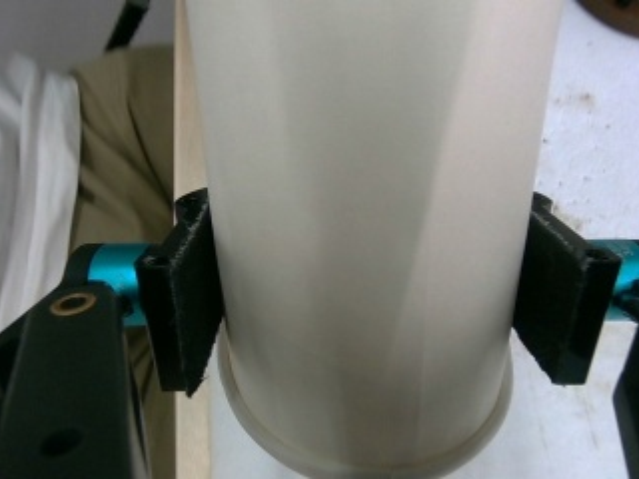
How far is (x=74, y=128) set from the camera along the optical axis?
28.2cm

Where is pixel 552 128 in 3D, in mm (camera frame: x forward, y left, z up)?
(233, -126, 60)

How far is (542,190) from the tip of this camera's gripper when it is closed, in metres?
0.154

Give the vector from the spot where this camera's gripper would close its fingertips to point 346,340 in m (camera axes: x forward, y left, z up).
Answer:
(-0.035, 0.005, -0.011)

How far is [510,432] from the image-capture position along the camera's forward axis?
18.6cm

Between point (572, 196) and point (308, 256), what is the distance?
201 mm

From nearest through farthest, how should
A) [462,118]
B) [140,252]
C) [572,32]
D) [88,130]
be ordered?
[462,118] < [140,252] < [572,32] < [88,130]

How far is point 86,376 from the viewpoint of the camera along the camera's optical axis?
2.23 inches

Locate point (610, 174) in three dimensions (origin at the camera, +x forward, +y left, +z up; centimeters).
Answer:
(22.7, -15.4, 3.4)

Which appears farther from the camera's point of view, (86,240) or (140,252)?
(86,240)

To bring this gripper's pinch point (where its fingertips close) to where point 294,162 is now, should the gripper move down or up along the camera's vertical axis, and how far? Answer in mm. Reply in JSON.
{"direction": "up", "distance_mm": 18}

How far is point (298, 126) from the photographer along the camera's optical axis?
0.064 m

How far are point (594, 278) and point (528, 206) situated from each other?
1.7 centimetres

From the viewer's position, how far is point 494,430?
97mm

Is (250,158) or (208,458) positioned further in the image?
(208,458)

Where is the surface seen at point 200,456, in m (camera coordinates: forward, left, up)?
(0.176, 0.048, -0.088)

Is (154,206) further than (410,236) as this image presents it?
Yes

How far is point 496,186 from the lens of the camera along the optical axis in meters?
0.071

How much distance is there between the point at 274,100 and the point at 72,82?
0.306m

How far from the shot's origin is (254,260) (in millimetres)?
78

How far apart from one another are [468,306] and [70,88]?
0.320 m

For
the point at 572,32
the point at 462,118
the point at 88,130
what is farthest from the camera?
the point at 88,130

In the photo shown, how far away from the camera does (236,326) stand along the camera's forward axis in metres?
0.091

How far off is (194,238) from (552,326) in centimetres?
7.3

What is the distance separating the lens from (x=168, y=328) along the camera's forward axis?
80 mm

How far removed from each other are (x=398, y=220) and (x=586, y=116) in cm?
22.6

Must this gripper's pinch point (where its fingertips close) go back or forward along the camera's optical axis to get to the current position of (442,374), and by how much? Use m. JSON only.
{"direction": "back", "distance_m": 0.031}
